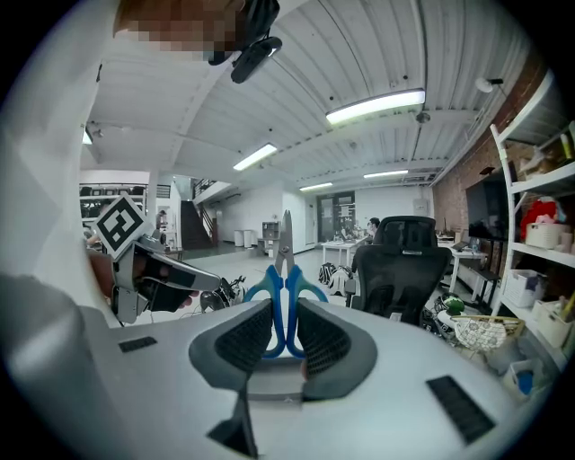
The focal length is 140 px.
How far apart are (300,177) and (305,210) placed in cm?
131.4

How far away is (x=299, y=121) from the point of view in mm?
1901

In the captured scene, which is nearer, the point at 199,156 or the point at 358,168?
the point at 199,156

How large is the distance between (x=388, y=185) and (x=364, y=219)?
4.992 feet

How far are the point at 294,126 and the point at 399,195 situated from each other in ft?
14.13

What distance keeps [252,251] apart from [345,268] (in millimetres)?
3332

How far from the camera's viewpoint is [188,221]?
4.78 metres

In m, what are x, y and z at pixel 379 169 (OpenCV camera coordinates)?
(2.662, -1.818, 3.283)

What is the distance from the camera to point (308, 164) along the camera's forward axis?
357.1 centimetres

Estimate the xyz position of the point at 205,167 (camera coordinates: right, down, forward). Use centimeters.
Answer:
(-214.2, -168.7, 303.3)

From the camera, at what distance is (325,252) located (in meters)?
2.66

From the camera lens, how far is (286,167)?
12.083ft

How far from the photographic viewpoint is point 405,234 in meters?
0.51

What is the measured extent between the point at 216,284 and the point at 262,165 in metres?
3.54

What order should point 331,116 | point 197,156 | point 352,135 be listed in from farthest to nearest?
point 197,156 → point 352,135 → point 331,116

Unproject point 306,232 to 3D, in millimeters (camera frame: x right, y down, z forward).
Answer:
(765, 6, 5326)

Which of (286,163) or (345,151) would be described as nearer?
(345,151)

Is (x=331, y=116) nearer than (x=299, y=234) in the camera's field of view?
Yes

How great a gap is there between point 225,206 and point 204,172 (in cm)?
271.5

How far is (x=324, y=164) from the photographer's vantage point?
11.683 feet

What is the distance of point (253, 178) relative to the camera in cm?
409.9

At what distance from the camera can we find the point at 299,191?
497.8 cm

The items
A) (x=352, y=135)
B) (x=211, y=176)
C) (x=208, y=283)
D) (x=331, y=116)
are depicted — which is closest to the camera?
(x=208, y=283)
